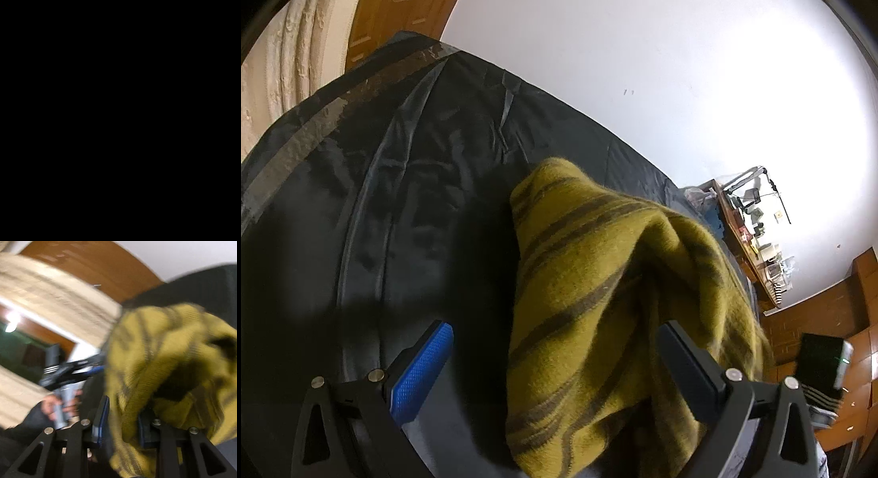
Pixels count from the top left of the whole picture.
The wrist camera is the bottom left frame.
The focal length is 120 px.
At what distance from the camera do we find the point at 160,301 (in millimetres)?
366

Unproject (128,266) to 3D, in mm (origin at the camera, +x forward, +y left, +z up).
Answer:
(1229, -118, 1194)

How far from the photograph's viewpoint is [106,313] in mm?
1071

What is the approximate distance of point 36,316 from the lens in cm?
77.8

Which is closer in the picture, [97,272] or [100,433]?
[100,433]

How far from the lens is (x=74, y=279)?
89.4 cm

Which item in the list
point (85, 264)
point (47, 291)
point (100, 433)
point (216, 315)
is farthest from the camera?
point (85, 264)

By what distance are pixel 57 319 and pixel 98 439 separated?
1.00 metres

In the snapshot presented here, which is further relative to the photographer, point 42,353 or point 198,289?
point 42,353

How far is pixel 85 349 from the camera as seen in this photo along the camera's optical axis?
105.8cm

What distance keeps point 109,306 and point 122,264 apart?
2.321 feet

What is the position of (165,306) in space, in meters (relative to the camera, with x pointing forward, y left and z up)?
(0.333, -0.144, 0.169)

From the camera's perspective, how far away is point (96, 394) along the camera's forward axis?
1.402 ft

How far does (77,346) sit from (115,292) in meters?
0.74

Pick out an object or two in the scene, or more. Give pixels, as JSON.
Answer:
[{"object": "sweater", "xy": [179, 366]}]

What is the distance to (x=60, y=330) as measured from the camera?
91.3cm

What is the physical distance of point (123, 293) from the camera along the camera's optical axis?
1261 mm

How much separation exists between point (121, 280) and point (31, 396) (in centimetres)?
152.0
